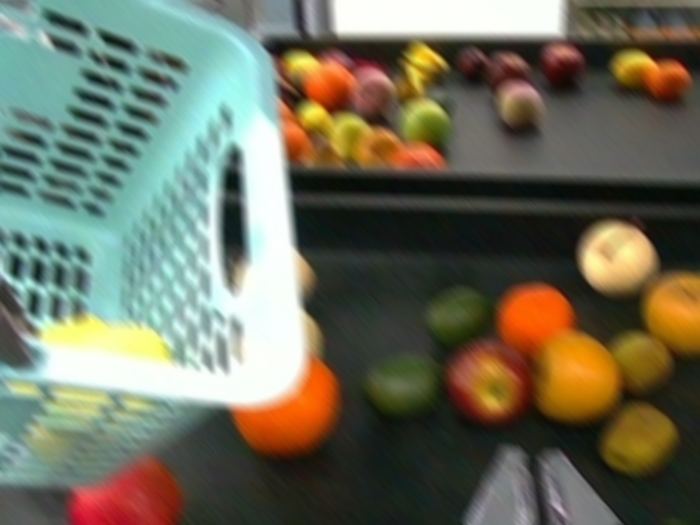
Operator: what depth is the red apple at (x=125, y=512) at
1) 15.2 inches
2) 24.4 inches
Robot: 2
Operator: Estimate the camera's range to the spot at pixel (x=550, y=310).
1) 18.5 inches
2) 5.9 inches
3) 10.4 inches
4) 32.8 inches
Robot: 4
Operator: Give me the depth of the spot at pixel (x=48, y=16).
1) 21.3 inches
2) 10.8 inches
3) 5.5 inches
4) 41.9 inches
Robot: 1
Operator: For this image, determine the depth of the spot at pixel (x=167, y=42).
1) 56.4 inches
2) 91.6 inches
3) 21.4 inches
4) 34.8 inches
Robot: 3
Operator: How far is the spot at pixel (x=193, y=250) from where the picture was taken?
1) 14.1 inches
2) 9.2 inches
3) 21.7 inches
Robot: 3
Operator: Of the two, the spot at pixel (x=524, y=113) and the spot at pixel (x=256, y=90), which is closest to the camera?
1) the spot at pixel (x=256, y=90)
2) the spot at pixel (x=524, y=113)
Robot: 1
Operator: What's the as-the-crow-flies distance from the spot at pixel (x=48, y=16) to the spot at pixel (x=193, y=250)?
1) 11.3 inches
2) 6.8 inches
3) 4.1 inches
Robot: 2
